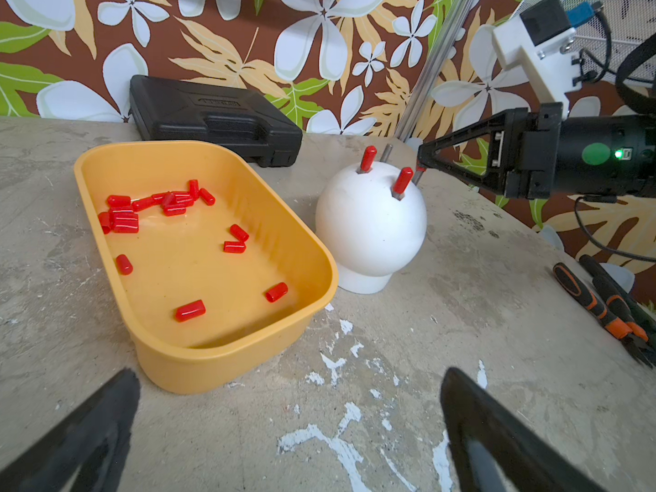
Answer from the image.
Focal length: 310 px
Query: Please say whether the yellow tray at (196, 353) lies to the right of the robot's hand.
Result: No
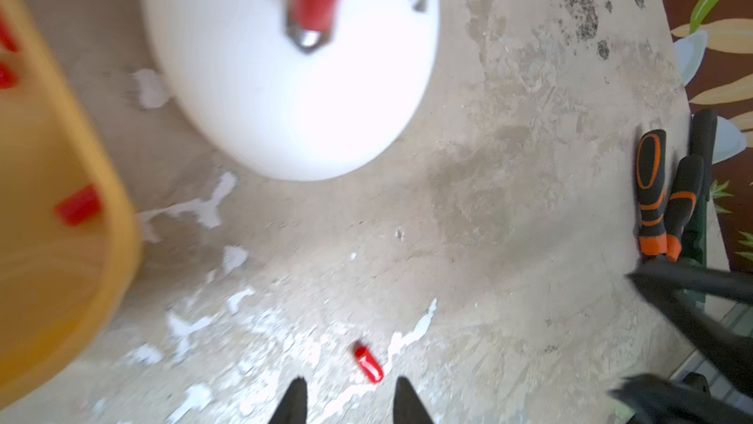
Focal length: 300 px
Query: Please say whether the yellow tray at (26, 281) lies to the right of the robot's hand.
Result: No
